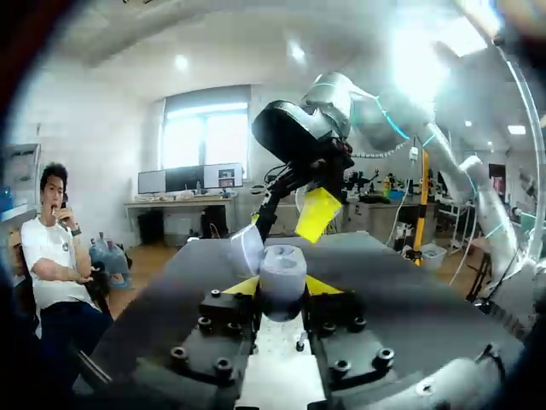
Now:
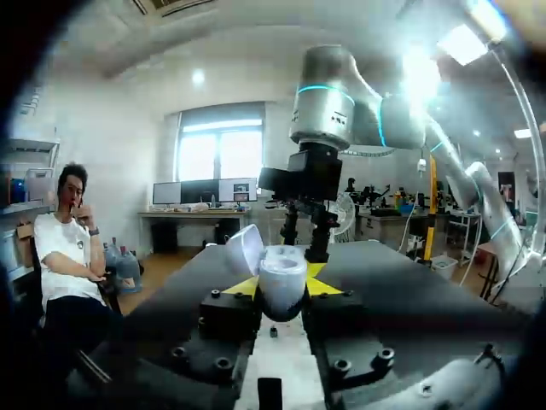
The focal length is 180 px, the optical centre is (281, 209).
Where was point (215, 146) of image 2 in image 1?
[200, 131]
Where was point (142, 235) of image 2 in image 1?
[129, 226]
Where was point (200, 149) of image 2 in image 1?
[185, 135]
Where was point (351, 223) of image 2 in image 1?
[339, 210]
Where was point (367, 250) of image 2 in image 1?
[357, 243]
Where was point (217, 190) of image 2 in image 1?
[203, 176]
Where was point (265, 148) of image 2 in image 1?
[251, 132]
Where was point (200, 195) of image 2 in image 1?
[184, 182]
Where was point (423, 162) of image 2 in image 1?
[415, 151]
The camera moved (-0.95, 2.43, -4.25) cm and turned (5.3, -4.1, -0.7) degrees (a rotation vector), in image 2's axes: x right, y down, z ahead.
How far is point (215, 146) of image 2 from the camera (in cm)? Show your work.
Match in image 1: (200, 131)
Lens distortion: too large to triangulate
Depth by eye ≈ 280.7 cm
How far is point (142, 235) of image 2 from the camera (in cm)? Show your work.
Match in image 1: (129, 226)
Lens distortion: too large to triangulate
Depth by eye ≈ 215.6 cm
